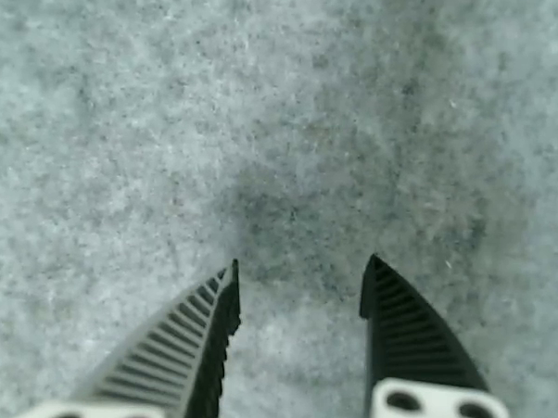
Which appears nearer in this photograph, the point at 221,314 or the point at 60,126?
the point at 221,314

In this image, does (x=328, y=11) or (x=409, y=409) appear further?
(x=328, y=11)

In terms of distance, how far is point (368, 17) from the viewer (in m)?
0.129

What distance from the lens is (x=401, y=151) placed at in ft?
0.435

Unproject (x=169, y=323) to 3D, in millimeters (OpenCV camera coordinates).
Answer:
(-26, 27, 97)

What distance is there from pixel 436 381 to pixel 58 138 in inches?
4.75

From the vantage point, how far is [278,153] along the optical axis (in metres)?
0.131

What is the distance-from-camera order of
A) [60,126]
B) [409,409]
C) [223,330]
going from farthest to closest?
1. [60,126]
2. [223,330]
3. [409,409]

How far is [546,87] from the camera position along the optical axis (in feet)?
0.437

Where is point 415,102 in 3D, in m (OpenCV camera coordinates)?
(0.043, -0.033, 0.132)

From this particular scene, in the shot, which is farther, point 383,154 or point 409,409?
point 383,154

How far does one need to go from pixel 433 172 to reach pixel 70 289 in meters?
0.120

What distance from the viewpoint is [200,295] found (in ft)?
0.360

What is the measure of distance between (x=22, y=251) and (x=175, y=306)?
6.1 centimetres

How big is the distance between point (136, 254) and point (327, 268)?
60 mm

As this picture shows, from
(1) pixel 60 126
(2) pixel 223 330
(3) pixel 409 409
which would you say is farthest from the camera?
(1) pixel 60 126

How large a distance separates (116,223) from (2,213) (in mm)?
34

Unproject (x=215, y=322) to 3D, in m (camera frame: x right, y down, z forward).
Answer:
(-0.015, 0.027, 0.100)

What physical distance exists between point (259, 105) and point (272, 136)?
1.0 cm

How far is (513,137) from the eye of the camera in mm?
134

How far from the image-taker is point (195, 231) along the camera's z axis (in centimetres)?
13.2

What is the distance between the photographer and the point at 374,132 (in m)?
0.132

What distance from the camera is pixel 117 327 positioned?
0.133 metres
